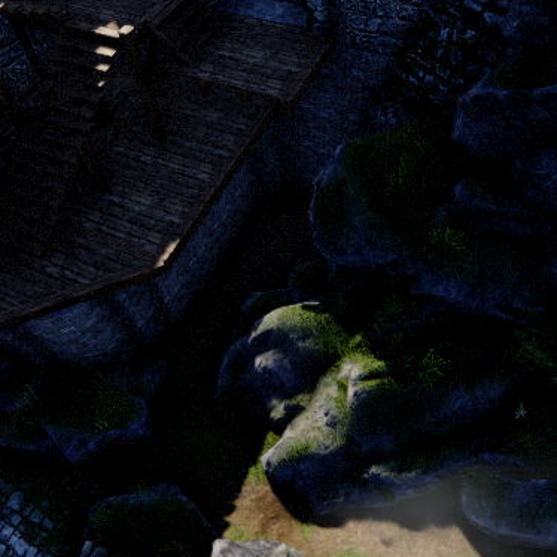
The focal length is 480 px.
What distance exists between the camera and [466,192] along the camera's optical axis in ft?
31.8

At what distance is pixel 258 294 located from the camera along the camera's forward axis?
47.0ft

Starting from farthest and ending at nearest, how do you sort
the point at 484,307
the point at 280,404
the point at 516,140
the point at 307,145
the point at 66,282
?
the point at 307,145 > the point at 280,404 > the point at 66,282 > the point at 484,307 > the point at 516,140

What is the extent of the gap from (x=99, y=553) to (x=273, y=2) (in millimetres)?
14799

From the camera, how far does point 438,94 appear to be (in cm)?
1135

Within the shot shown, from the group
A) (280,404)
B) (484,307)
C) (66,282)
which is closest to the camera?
(484,307)

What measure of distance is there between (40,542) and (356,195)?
36.4 ft

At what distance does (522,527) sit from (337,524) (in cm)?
404

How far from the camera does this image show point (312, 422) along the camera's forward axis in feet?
38.0

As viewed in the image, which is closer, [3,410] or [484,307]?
[484,307]

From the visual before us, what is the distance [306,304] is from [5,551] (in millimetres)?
9249

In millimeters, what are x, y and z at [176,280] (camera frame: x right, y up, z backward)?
(-2990, -27, -14033)

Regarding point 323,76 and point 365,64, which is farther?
point 323,76

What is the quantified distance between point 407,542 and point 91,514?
7.34 metres

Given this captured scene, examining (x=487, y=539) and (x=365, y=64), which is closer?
(x=487, y=539)

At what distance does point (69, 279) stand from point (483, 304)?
31.0 ft

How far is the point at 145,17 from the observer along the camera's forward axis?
11.7 metres

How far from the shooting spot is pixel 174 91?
1513cm

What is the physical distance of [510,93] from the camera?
8.40 m

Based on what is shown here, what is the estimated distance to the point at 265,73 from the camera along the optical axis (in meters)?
11.6

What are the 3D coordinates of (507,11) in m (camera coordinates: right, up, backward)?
(4.62, 5.43, -9.41)

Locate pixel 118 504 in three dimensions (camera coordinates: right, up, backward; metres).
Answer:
(-3.80, -5.32, -11.54)

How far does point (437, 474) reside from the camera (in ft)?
35.1
